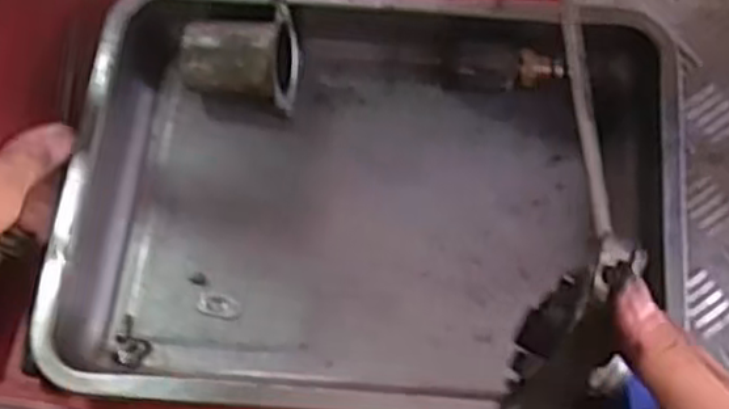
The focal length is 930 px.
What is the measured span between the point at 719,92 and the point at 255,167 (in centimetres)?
33.5

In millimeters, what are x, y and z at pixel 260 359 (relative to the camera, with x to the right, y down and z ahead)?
(-67, 100, 601)

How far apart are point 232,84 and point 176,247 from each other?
116mm

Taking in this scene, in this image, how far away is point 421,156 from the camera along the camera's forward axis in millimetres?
627

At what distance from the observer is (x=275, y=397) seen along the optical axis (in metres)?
0.575

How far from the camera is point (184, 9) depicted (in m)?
0.689

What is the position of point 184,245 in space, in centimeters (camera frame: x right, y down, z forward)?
(-12.1, 2.8, 63.2)

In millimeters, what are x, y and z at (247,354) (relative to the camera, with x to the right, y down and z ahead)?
(-76, 97, 603)

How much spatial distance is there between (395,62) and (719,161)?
24.3cm

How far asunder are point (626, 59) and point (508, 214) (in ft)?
0.470

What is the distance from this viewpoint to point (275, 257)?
62.7cm

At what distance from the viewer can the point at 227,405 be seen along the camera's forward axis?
0.586 metres

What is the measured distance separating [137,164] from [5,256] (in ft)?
0.337

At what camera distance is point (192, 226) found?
63.8 cm

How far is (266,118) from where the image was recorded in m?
0.665

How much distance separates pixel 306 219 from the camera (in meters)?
0.635

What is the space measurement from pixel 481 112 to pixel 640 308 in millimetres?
378

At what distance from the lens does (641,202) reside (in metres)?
0.603
